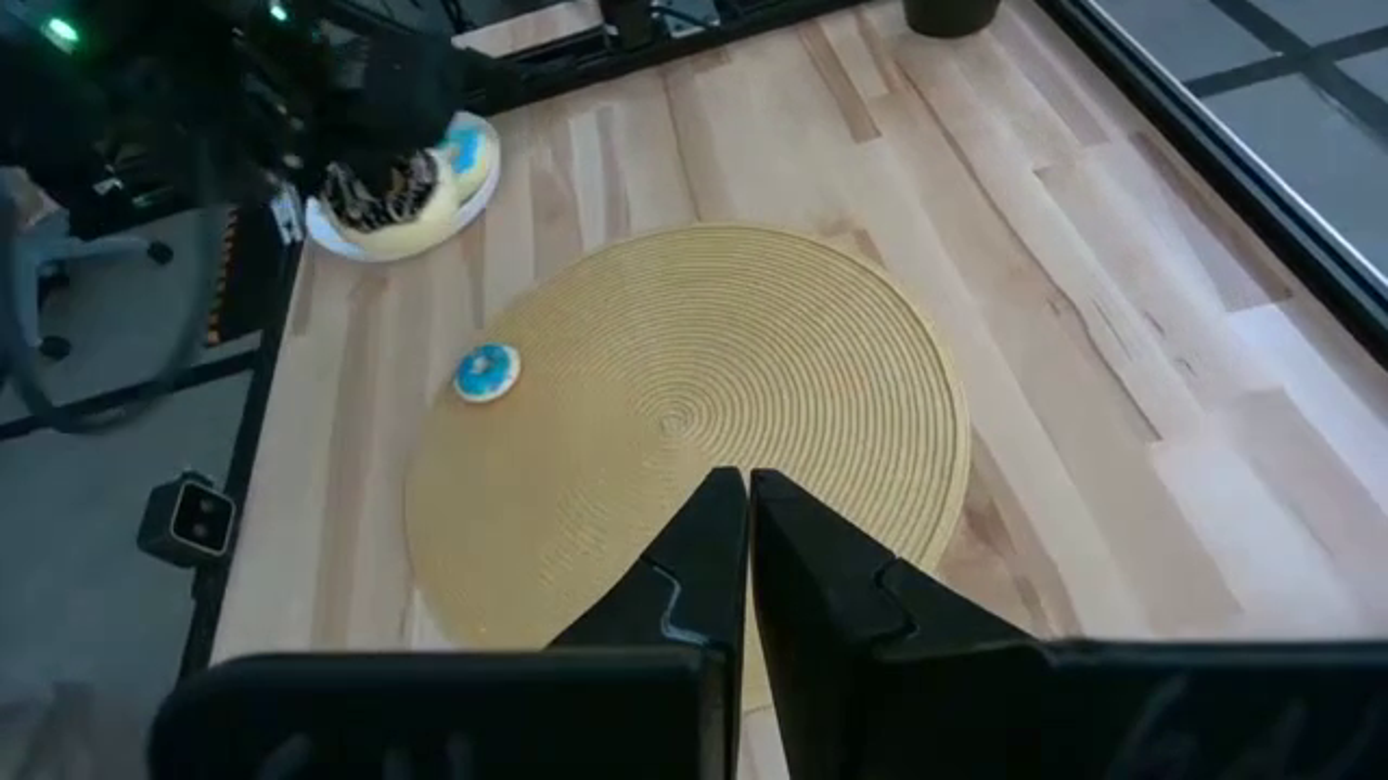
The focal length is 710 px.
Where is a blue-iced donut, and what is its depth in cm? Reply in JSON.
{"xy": [489, 369], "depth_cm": 50.7}
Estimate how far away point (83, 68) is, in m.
0.27
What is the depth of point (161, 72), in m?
0.30
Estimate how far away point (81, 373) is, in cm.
196.7
